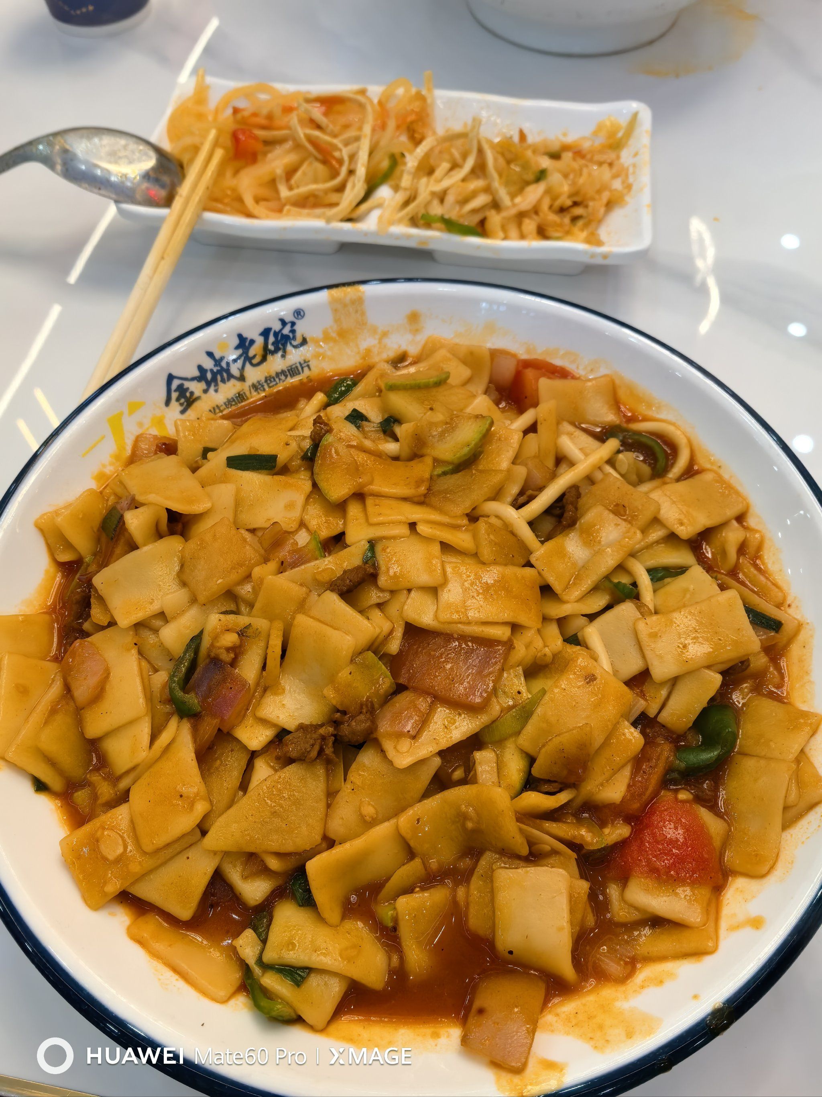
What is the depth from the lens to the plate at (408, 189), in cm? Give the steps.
Opposite edges: (166, 142), (650, 189)
Physical span across the view ≈ 21.1 cm
Span in pixels = √((650 − 166)² + (189 − 142)²) = 486 px
Focal length ≈ 850 px
Distance from the camera = focal length × physical span ÷ span in pixels = 850 × 21.1 ÷ 486 = 36.9 cm
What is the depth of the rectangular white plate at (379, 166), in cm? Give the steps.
Opposite edges: (168, 143), (650, 193)
Physical span across the view ≈ 21.0 cm
Span in pixels = √((650 − 168)² + (193 − 143)²) = 485 px
Distance from the camera = focal length × physical span ÷ span in pixels = 850 × 21.0 ÷ 485 = 36.8 cm
